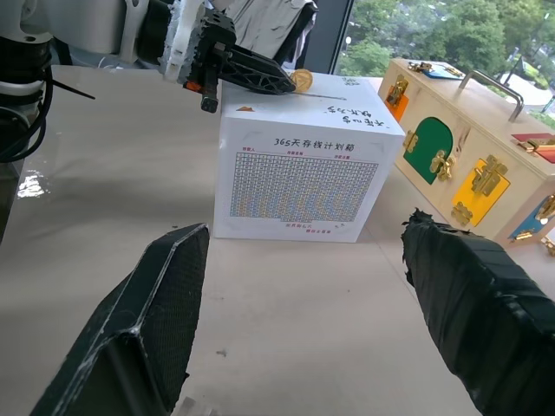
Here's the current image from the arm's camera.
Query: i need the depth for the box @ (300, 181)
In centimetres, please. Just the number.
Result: 32.1
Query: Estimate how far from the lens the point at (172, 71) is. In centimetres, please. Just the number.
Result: 26.2
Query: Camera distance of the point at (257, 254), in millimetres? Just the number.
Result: 351
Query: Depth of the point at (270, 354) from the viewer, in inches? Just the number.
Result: 10.9
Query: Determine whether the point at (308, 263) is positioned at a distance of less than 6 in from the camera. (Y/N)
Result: N
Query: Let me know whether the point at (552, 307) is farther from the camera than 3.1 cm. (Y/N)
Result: Y
